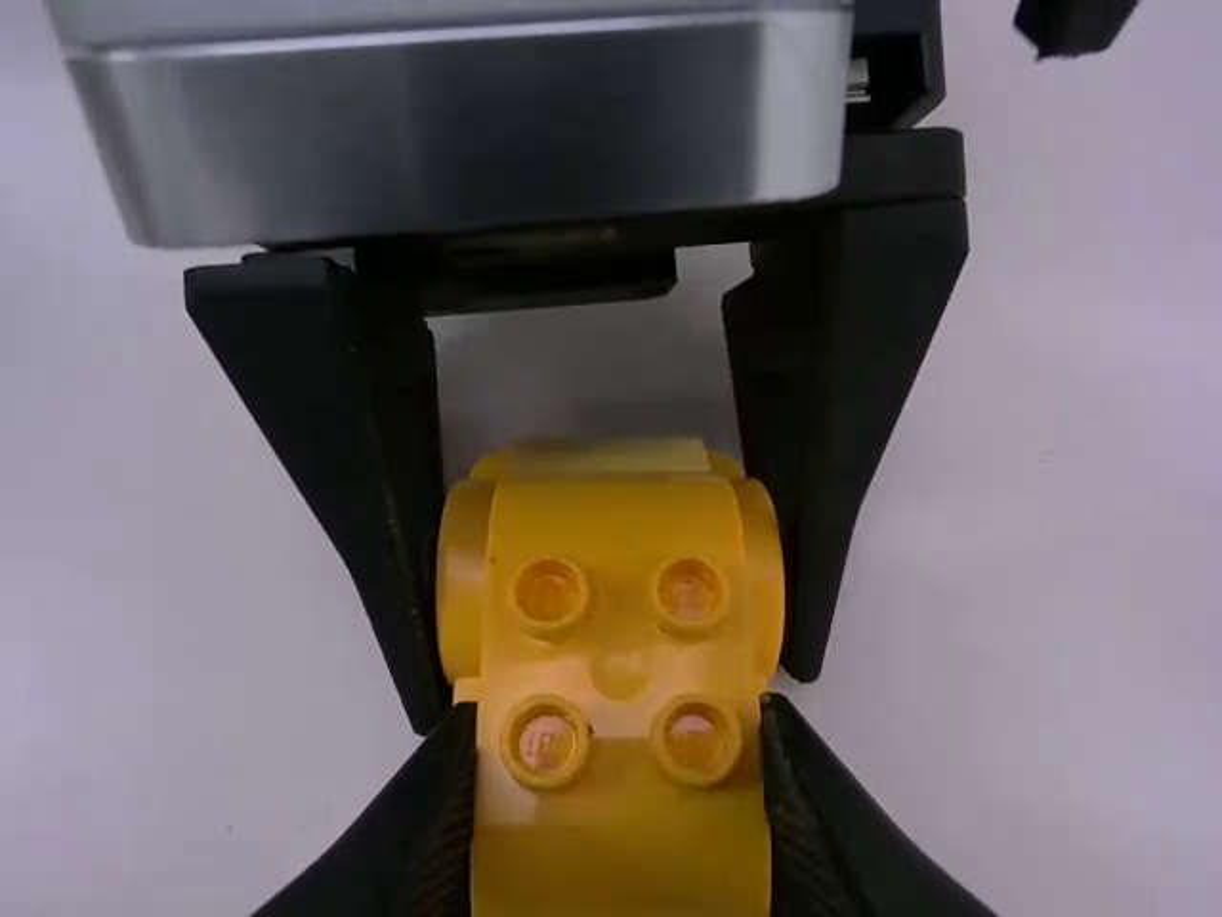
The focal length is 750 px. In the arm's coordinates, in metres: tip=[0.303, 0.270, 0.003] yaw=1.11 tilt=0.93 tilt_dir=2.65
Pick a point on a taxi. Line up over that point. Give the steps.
Taxi: at (619, 660)
Going straight down, the gripper lands at: (618, 742)
Error right in the picture: about 0.000 m
Error up in the picture: about 0.008 m
Picture right, in the arm's axes = (cos(yaw), sin(yaw)) = (cos(1.11), sin(1.11)) = (0.445, 0.896)
Picture up, in the arm's axes = (-sin(yaw), cos(yaw)) = (-0.896, 0.445)
Move = error right * picture right + error up * picture up = 0.000 * (0.445, 0.896) + 0.008 * (-0.896, 0.445) = (-0.007, 0.004) m
Goal = tip + move = (0.303, 0.270) + (-0.007, 0.004) = (0.296, 0.274) m
Distance to move = sqrt((-0.007)^2 + 0.004^2) = 0.008 m
Lined up before moving (within 0.02 m)? 0.008 < 0.02, so yes
